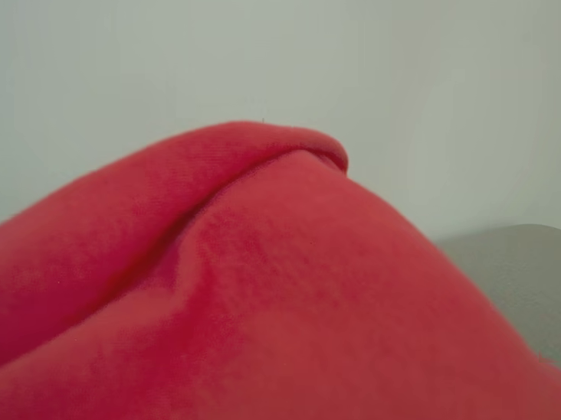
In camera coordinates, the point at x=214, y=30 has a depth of 410 mm.
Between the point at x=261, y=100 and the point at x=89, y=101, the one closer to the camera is the point at x=89, y=101.
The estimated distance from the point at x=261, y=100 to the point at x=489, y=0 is 370 mm.
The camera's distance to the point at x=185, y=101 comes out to 432 mm.
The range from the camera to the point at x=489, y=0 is 551 mm.
